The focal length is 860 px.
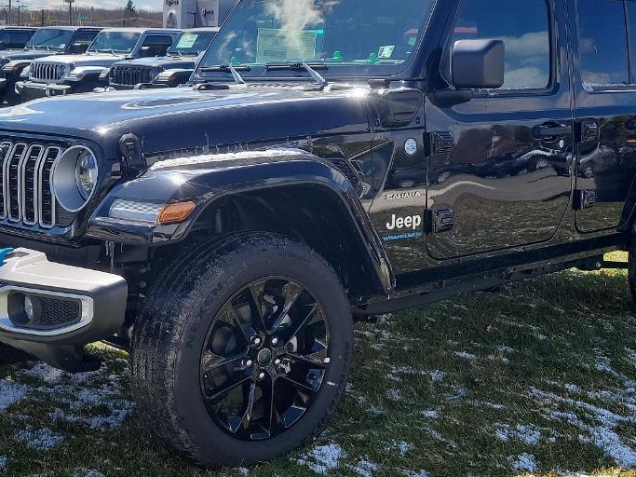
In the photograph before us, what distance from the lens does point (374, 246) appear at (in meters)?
3.56

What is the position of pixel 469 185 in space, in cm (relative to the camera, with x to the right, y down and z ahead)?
(71, -25, 401)

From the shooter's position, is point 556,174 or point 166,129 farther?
point 556,174

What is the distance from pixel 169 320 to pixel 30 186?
836mm

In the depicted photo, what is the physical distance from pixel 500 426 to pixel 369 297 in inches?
32.2

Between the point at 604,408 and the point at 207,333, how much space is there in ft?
6.89

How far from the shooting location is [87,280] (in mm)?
2905

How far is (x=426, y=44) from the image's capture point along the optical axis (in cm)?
384

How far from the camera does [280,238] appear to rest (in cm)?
333

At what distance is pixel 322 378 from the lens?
11.4ft

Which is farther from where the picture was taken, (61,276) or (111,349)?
(111,349)

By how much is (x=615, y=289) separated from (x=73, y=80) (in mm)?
10177

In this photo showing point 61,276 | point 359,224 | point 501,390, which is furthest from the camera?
point 501,390

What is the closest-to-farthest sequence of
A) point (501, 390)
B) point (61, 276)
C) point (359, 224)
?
point (61, 276)
point (359, 224)
point (501, 390)

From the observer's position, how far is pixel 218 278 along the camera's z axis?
10.1 feet

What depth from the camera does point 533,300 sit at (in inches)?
235

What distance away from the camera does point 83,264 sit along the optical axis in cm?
318

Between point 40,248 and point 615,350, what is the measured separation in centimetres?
332

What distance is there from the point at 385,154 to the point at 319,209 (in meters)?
0.40

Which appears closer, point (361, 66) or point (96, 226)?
point (96, 226)

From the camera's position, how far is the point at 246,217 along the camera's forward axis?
3.57 metres

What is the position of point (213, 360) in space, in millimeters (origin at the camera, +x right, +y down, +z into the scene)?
(-385, 448, 3196)

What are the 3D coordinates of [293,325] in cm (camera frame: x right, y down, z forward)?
(-10, 34, 342)
